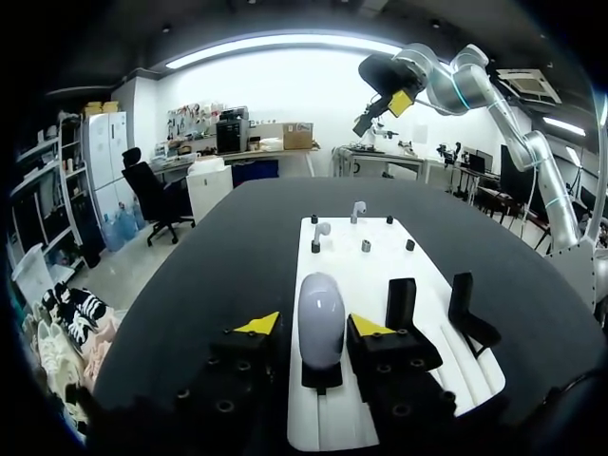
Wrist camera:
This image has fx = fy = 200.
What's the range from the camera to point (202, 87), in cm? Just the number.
211.6
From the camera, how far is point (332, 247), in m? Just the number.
0.245
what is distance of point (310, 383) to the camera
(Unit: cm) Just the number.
8.3
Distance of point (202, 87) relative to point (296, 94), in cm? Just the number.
158.8
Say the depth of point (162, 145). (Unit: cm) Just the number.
233.0
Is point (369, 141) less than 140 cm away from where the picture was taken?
no
